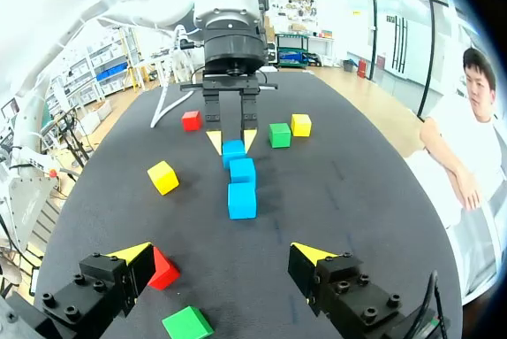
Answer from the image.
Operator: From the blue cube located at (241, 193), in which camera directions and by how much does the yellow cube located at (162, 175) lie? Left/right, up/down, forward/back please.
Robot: 10.1 cm to the left / 2.0 cm up / 3.5 cm forward
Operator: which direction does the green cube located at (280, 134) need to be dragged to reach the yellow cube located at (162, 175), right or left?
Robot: left
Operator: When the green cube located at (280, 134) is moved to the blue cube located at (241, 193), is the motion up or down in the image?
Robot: down
